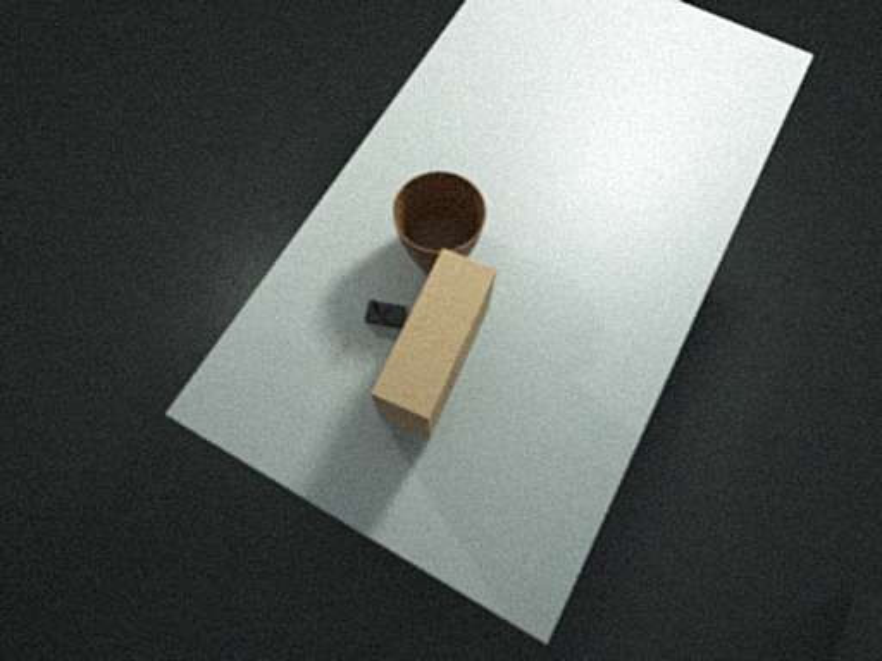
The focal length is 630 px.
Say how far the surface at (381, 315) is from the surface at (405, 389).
21cm
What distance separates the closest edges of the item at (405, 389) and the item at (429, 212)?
1cm
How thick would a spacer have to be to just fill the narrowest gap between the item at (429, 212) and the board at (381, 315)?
8cm
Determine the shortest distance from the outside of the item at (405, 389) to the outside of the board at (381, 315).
3cm
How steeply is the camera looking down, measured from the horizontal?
70 degrees
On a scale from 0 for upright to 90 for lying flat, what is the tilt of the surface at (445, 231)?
90 degrees
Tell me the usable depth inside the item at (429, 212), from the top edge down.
11cm
